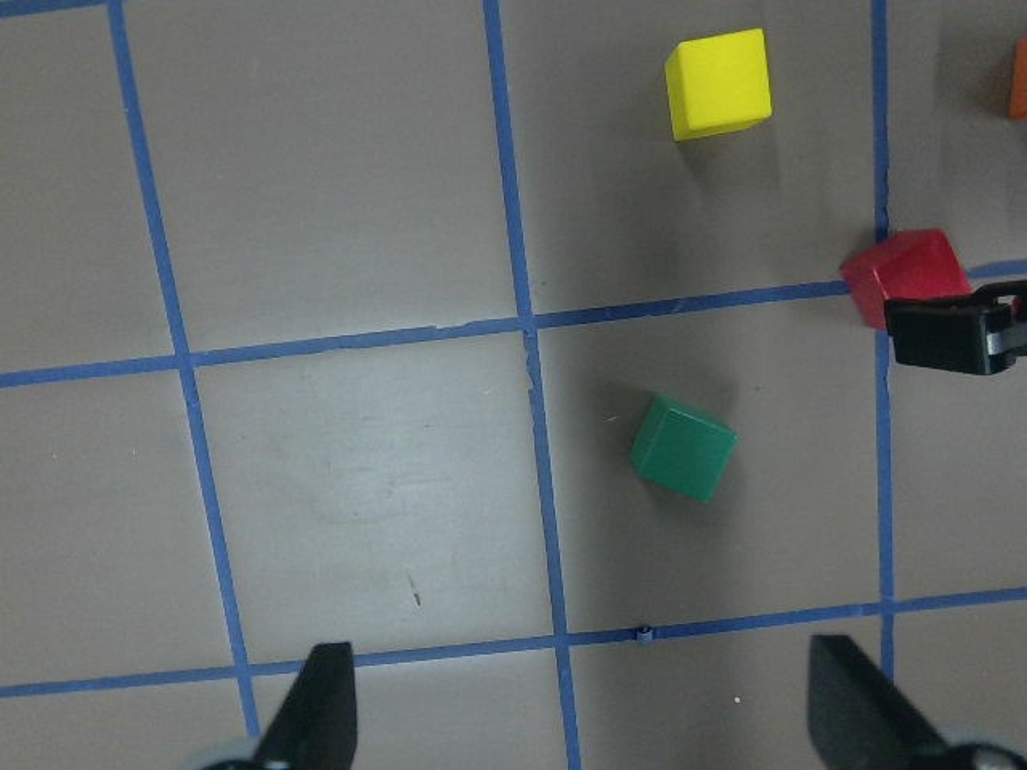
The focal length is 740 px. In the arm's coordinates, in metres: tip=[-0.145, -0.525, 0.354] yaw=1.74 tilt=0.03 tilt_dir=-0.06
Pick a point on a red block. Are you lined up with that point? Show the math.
Red block: pixel (915, 265)
Where the gripper would land: (542, 399)
Gap right in the image ≈ 0.225 m
Gap up in the image ≈ 0.084 m
Image right, in the arm's axes = (cos(yaw), sin(yaw)) = (cos(1.74), sin(1.74)) = (-0.168, 0.986)
Image up, in the arm's axes = (-sin(yaw), cos(yaw)) = (-0.986, -0.168)
Move = gap right × image right + gap up × image up = 0.225 × (-0.168, 0.986) + 0.084 × (-0.986, -0.168) = (-0.121, 0.208) m
Goal = tip + move = (-0.145, -0.525) + (-0.121, 0.208) = (-0.266, -0.317) m
Length of the move = √((-0.121)² + 0.208²) = 0.241 m
Lined up (within 0.02 m)? 0.241 ≥ 0.02, so no
